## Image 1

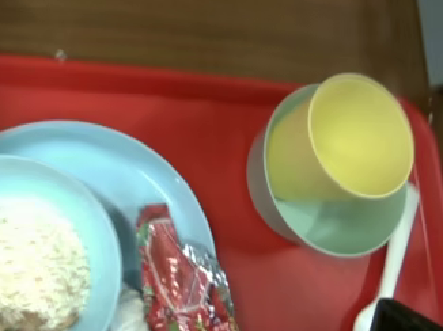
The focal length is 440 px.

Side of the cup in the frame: right.
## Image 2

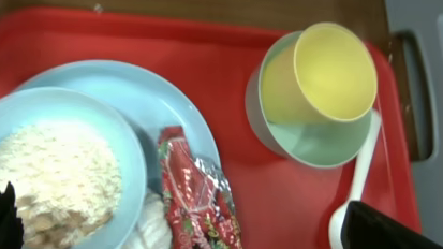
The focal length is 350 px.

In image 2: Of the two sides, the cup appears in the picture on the right.
